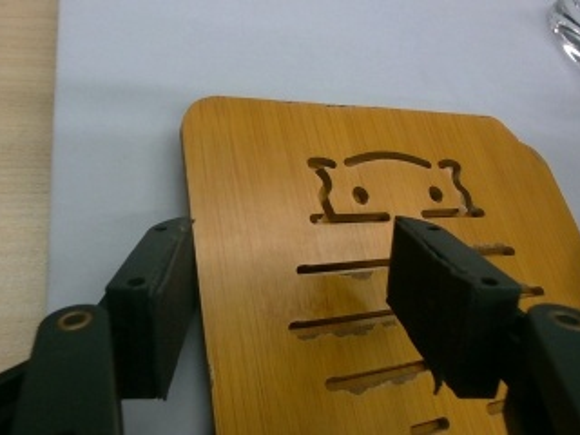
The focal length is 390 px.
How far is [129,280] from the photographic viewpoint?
2.59 inches

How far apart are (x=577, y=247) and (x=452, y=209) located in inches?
2.41

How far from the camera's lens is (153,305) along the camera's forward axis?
63 mm

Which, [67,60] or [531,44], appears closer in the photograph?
[67,60]

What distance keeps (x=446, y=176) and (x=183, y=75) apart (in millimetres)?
105

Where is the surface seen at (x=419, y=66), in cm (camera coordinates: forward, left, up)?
(18.8, -6.0, 7.1)

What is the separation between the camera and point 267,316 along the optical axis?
0.10 m

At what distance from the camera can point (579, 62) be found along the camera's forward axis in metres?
0.24

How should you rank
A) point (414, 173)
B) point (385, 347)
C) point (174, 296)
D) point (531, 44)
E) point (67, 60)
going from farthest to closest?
point (531, 44)
point (414, 173)
point (67, 60)
point (385, 347)
point (174, 296)

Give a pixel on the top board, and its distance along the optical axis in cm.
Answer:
(385, 154), 14.6 cm

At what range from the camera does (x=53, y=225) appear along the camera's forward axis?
0.333 feet

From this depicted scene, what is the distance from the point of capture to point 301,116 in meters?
0.13

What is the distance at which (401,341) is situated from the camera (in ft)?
0.34

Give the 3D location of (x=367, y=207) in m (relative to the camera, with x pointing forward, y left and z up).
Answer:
(0.121, -0.023, 0.003)

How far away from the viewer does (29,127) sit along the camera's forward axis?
5.00 inches

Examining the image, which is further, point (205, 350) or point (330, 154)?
point (330, 154)

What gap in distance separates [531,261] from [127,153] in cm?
14.9

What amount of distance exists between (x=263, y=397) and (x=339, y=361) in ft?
0.07
